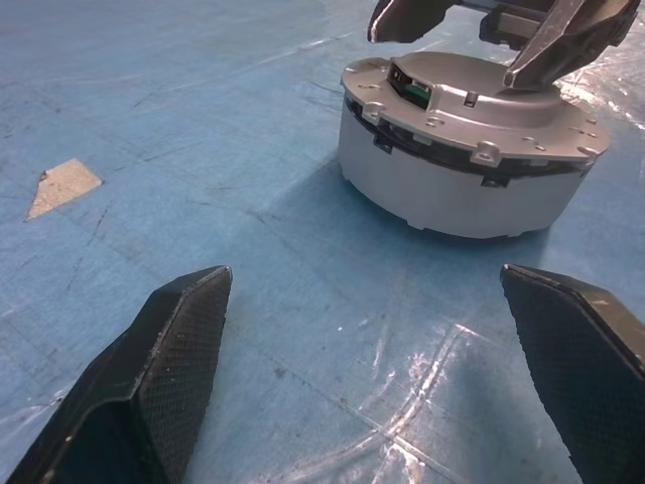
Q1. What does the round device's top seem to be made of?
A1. Silver-grey metal

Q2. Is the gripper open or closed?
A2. Open

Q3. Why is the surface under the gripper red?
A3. The surface isn't red; it is blue.

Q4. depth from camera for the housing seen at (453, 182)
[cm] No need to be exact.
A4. 12

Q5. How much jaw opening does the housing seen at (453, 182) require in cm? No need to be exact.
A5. 8

